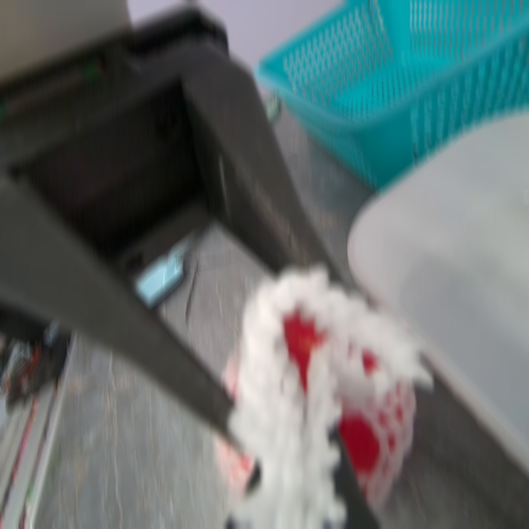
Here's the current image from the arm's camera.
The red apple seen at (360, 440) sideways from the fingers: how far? Right: 1.6 cm
